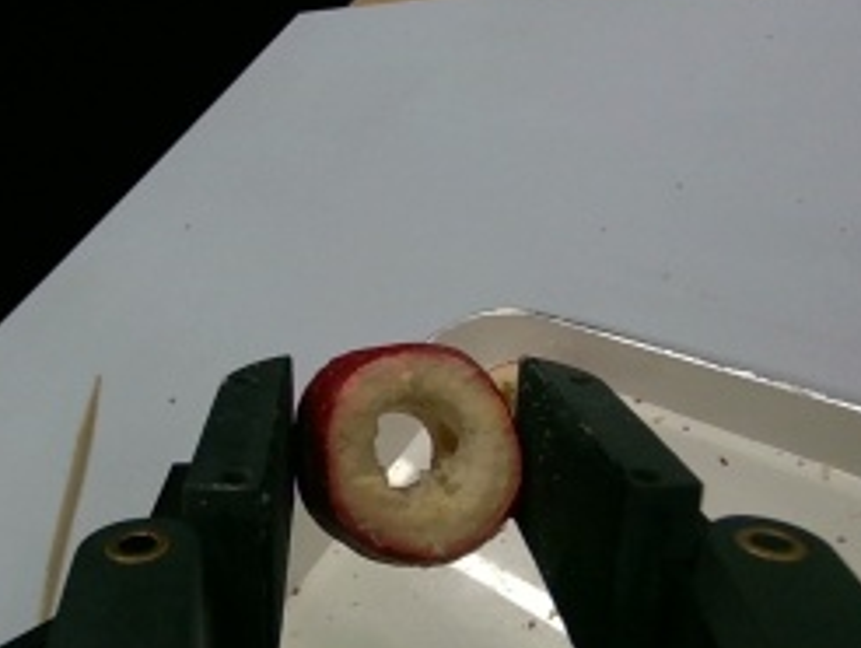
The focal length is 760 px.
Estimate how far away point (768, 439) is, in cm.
18.4
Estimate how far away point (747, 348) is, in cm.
20.7
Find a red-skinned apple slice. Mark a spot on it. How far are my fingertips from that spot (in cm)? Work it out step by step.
Where the fingertips would meet: at (398, 415), depth ≈ 11.2 cm
Red-skinned apple slice: at (418, 523), depth ≈ 7.8 cm
Ahead = object depth − fingertip depth = 7.8 − 11.2 = -3.4 cm
Right of the fingertips ≈ -0.1 cm
Down from the fingertips ≈ 0.9 cm
Straight-line distance = √(ahead² + right² + down²) = √((-3.4)² + (-0.1)² + 0.9²) = 3.5 cm
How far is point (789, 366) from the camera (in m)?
0.198
